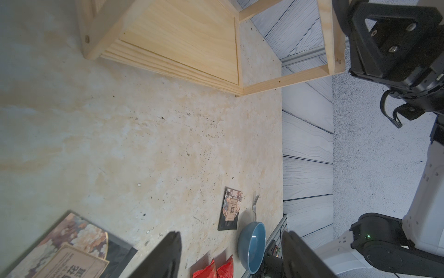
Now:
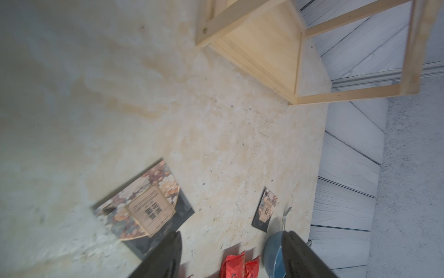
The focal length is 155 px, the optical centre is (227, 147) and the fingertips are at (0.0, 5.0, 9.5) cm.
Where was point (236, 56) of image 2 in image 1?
[148, 61]
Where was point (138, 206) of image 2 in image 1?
out of view
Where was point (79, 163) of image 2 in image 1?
out of view
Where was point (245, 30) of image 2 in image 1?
[155, 28]
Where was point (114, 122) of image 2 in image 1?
out of view
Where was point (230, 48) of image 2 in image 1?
[135, 54]
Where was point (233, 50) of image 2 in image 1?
[141, 55]
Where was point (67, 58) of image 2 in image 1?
out of view
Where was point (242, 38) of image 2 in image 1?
[152, 38]
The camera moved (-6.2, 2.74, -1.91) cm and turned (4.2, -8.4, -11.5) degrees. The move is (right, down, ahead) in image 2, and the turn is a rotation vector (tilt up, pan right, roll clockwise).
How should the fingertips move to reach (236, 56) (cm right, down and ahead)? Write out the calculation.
Same point in image 1: (148, 61)
Lens distortion: small
Without the rotation = (148, 61) rotated by (-4.2, 8.4, 11.5) degrees = (193, 69)
Disparity in x = 193 − 236 = -43 px
Pixels from centre = 193 − 227 = -34 px
Depth = (focal length × move right − pixels from centre × move ahead) / disparity = (155 × (-6.2) − (-34) × (-1.91)) / (-43) = (-961 − 64.94) / (-43) = -1025.94 / (-43) = 23.9 cm
Right of the camera ≈ 1.5 cm
Down from the camera ≈ -13.1 cm
Offset = (right, down, depth) − fingertips = (1.5, -13.1, 23.9) − (0.0, 5.0, 9.5) = (1.5, -18.1, 14.4) cm
Would the fingertips close on that exact spot? no
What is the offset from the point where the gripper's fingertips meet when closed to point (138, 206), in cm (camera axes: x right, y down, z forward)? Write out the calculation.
Same point in image 1: out of view, so can't triangulate
Estimated depth ≈ 17.6 cm
Right of the camera ≈ -10.1 cm
Down from the camera ≈ 6.3 cm
Offset = (right, down, depth) − fingertips = (-10.1, 6.3, 17.6) − (0.0, 5.0, 9.5) = (-10.1, 1.3, 8.1) cm
Would the fingertips close on that exact spot? no
